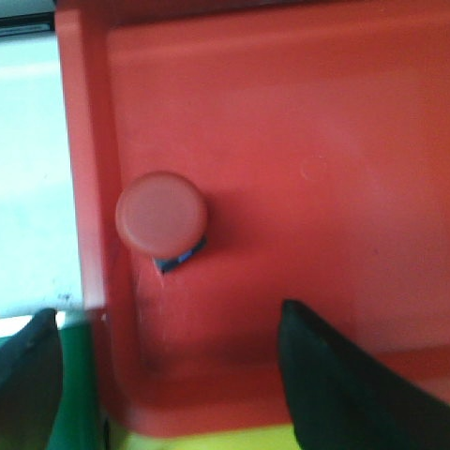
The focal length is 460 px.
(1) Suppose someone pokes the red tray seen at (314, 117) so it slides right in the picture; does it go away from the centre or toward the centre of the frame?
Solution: Away from the centre
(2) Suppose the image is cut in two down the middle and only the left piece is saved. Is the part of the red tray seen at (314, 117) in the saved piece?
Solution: No
